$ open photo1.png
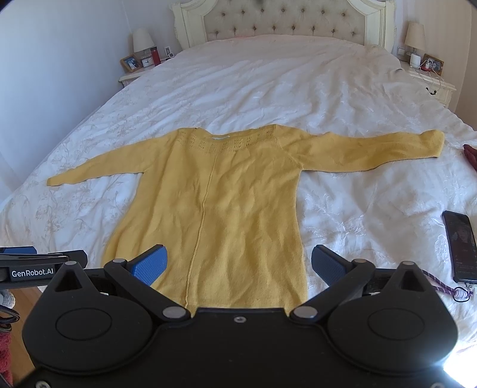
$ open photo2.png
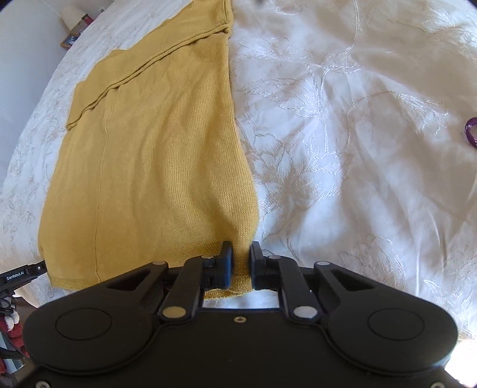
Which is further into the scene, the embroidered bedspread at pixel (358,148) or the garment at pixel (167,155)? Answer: the garment
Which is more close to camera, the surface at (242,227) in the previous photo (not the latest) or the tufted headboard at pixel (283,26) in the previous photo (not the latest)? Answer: the surface at (242,227) in the previous photo (not the latest)
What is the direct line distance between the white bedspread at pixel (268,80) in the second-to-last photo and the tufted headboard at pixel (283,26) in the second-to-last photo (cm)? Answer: 101.9 centimetres
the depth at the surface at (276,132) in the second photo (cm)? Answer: 15.7 centimetres
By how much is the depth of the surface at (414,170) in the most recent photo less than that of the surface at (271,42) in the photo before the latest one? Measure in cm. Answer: 112.0 centimetres
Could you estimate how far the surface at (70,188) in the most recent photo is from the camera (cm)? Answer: 26.9 centimetres
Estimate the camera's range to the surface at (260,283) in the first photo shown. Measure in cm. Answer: 33.0 centimetres
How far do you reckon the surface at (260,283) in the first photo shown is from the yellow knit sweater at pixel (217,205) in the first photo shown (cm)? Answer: 18.2 centimetres
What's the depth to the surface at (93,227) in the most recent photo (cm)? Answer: 22.0 centimetres
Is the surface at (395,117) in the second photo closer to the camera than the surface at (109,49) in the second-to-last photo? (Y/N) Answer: Y
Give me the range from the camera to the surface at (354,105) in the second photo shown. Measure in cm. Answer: 14.2 centimetres
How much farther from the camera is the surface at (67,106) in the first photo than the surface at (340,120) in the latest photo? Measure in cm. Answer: 107.2 centimetres
